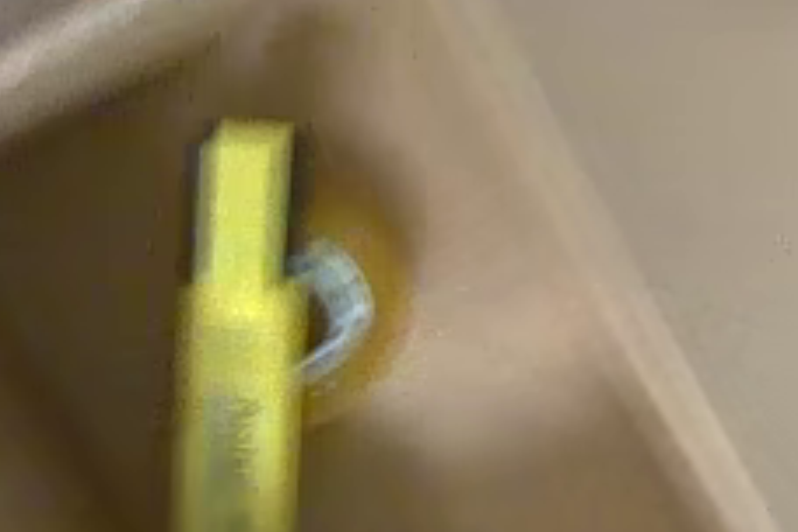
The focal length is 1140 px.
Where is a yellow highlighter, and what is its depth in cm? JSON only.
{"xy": [239, 299], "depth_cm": 25.7}
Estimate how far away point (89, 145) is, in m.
0.277
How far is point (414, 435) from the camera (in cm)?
29.9
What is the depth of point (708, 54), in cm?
21.5
